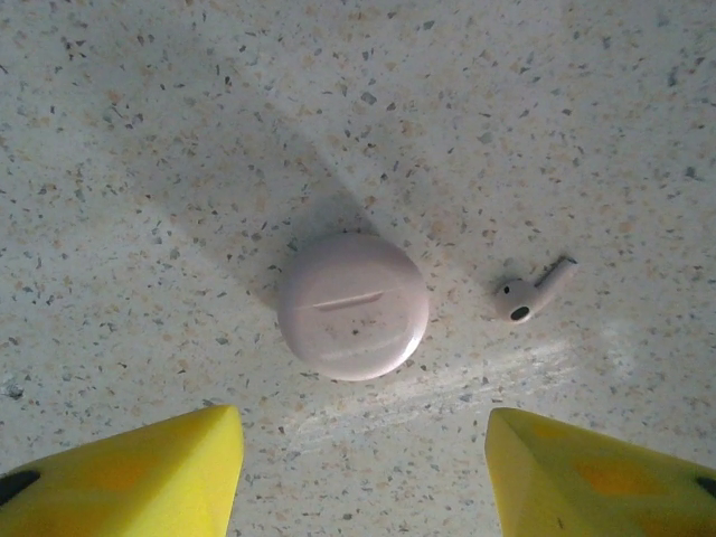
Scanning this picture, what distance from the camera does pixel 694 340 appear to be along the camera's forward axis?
162 millimetres

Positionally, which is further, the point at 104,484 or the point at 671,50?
the point at 671,50

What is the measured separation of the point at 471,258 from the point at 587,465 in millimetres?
92

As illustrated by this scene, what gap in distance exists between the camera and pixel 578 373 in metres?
0.164

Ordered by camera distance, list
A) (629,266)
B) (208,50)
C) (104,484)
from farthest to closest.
(629,266), (208,50), (104,484)

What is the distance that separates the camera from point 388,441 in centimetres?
17.0

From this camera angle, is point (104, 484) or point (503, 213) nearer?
point (104, 484)

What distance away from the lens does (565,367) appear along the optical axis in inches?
6.44

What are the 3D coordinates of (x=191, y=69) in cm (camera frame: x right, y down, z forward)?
(-5.2, -6.2, 13.5)

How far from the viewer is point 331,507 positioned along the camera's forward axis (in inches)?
6.97

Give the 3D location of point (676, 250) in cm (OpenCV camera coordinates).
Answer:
(11.3, -0.6, 15.3)

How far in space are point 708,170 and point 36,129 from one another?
22.3cm

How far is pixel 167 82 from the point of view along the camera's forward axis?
13.6 cm

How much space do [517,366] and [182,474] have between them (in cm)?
13.0

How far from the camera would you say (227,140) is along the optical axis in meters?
0.141

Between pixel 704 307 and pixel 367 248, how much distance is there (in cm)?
12.9

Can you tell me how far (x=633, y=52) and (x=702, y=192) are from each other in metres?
0.054

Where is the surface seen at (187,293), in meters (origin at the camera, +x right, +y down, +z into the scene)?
(-0.060, 0.009, 0.153)

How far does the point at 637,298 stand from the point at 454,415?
80 millimetres

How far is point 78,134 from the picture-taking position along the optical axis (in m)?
0.139

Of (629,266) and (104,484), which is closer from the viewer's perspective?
(104,484)

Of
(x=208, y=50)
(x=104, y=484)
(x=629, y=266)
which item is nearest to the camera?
(x=104, y=484)

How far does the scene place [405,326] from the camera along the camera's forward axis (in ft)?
0.448
